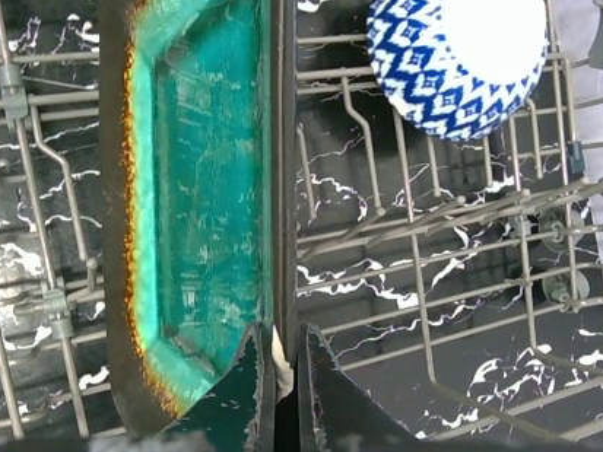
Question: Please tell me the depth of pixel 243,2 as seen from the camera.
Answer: 15.5 centimeters.

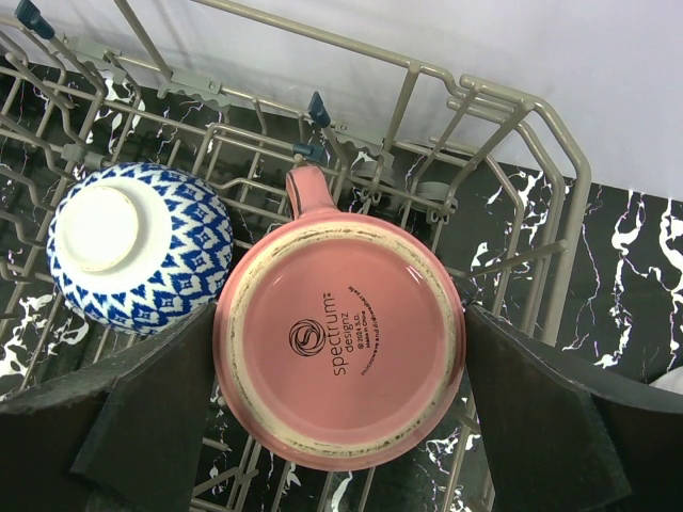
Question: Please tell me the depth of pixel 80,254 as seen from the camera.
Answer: 23.2 centimeters.

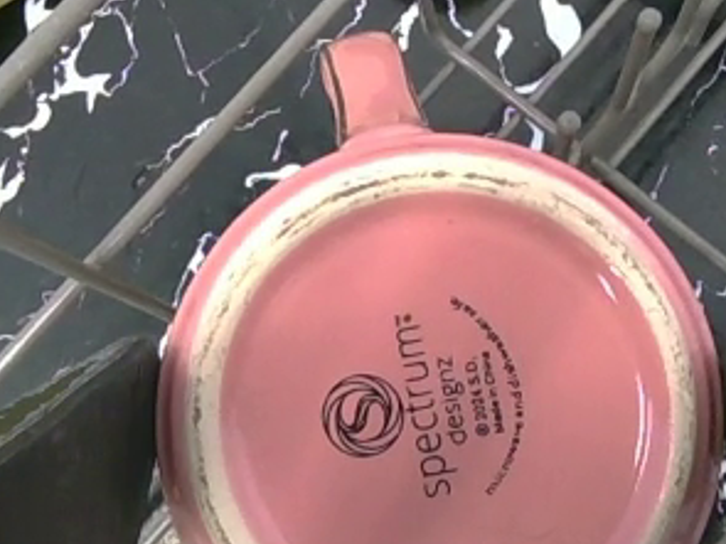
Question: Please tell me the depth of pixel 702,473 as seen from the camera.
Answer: 13.9 centimeters.

